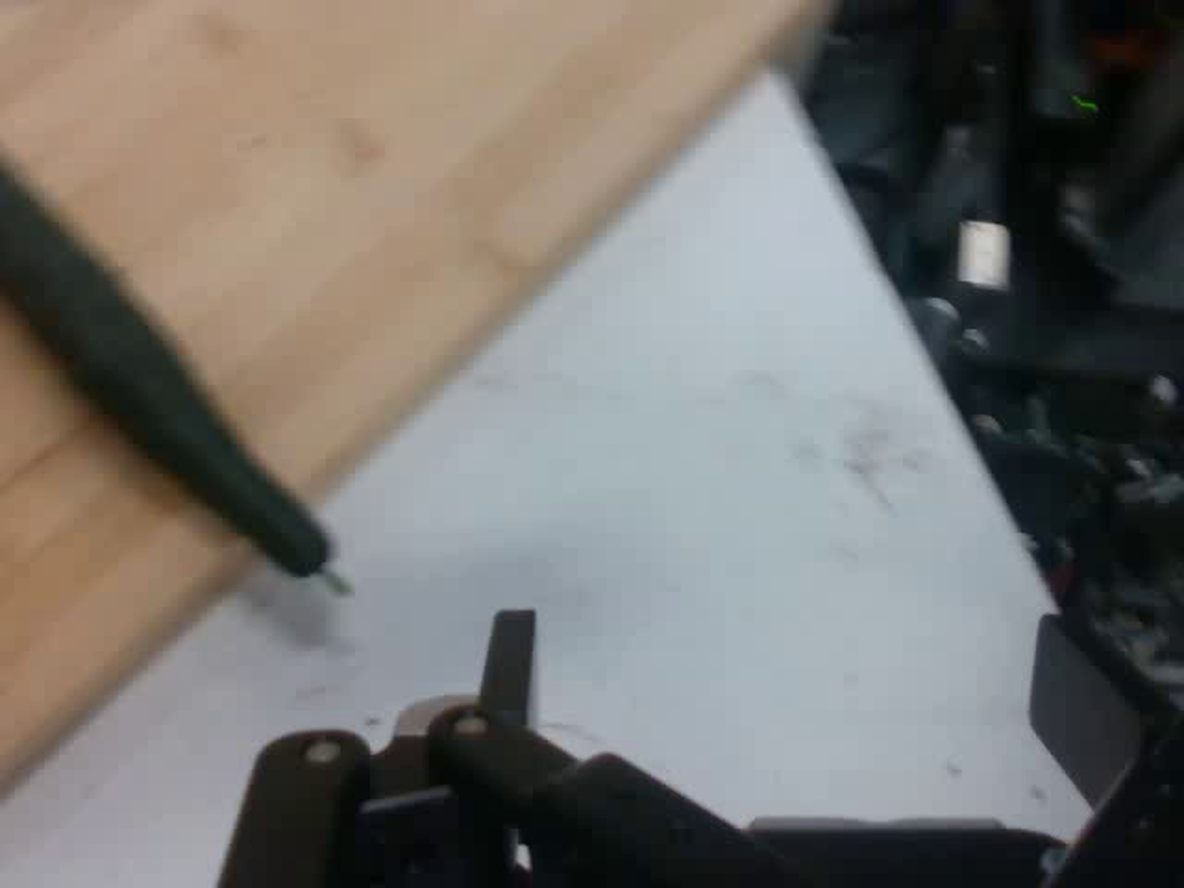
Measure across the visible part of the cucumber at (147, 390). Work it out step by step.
Physical size ≈ 3.2 cm
Endpoints: (109, 424), (180, 363)
Apparent size = √((180 − 109)² + (424 − 363)²) = 94 px
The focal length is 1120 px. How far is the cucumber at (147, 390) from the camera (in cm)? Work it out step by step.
Distance from the camera = focal length × physical size ÷ apparent size = 1120 × 3.2 ÷ 94 = 38.1 cm
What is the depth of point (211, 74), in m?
0.415
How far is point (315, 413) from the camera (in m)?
0.381
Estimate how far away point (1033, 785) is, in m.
0.358
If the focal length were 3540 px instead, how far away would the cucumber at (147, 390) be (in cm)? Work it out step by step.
Distance from the camera = focal length × physical size ÷ apparent size = 3540 × 3.2 ÷ 94 = 120.5 cm
